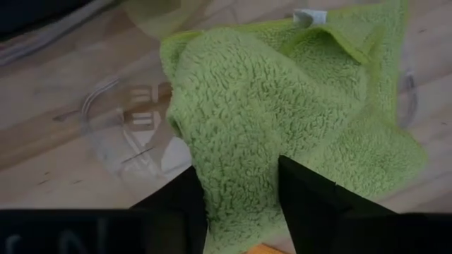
How far should you strafe to line up with the lime towel seen at column 283, row 121? Use a full sentence.
The lateral move that lines the hand up with the lime towel seen at column 283, row 121 is 0.017 meters to the right.
Looking down the gripper's axis, how far ahead of the tips is the lime towel seen at column 283, row 121? Use a full sentence.
The forward distance from the fingertips along the approach axis to the lime towel seen at column 283, row 121 is 0.009 meters.
